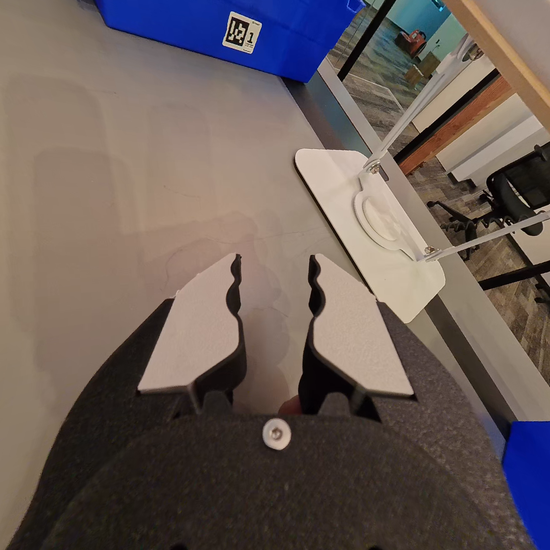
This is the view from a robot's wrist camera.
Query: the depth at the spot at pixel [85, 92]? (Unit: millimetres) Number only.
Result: 169
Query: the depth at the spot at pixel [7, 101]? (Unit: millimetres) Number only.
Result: 141
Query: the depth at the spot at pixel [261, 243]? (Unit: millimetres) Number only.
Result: 193
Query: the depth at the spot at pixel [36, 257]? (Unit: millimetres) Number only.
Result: 118
